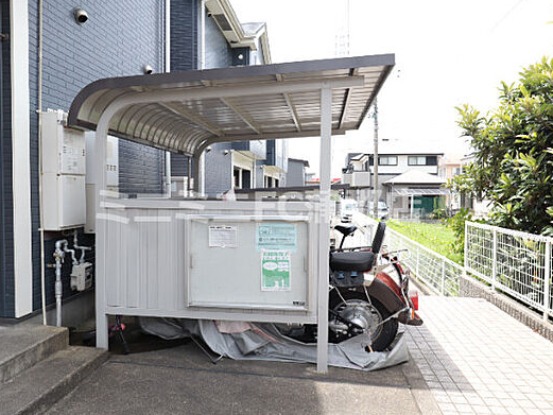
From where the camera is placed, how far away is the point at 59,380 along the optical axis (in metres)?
3.24

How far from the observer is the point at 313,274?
3.82m

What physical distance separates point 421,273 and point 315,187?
3704 mm

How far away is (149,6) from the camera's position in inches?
282

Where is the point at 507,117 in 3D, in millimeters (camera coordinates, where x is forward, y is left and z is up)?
(6485, -3421, 1335)

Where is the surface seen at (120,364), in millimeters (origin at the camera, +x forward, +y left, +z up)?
(3879, 1419, -1428)

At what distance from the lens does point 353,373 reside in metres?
3.87

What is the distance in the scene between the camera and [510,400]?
340 centimetres

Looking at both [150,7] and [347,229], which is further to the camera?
[150,7]

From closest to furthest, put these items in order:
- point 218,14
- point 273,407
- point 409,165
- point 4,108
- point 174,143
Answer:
point 273,407, point 4,108, point 174,143, point 218,14, point 409,165

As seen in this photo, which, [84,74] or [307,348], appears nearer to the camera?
[307,348]

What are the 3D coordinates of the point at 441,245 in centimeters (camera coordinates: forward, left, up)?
(1232, -464, -108)

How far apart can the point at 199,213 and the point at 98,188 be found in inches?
40.0

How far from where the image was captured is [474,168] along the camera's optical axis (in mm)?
7653

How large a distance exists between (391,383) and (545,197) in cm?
360

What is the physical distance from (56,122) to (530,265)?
5573 mm

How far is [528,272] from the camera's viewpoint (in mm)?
5389

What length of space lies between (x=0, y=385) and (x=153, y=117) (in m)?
3.14

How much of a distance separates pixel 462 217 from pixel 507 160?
89.8 inches

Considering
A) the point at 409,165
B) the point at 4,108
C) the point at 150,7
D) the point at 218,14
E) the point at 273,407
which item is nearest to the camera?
the point at 273,407

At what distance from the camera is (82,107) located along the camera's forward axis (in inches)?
154

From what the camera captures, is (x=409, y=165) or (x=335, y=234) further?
(x=409, y=165)

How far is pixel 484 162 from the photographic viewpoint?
7404 mm
